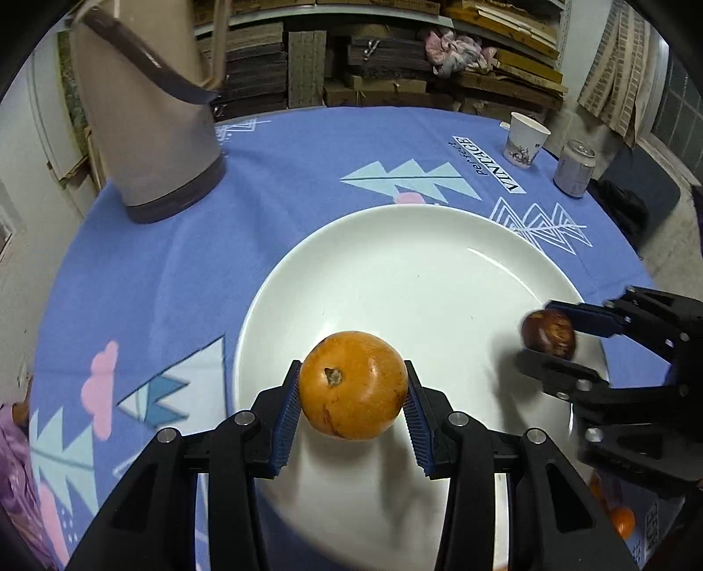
### As the camera sees it, how much left or right, up or down, and forward or back does the orange-yellow fruit at 352,381 need to travel to get to the white oval plate at 445,284? Give it in centimetres.
7.1 centimetres right, 4.0 centimetres up, 10.7 centimetres forward.

### For the paper cup at 528,135 to reach the location of the orange-yellow fruit at 352,381, what distances along the camera's left/right, up/down and forward/back are needed? Give it in centimetres.
27.6 centimetres left, 28.6 centimetres down, 20.7 centimetres back.

### Given a maximum jaw aperture of 10 centimetres, is the orange-yellow fruit at 352,381 too wide to be grasped between the jaws?
No.

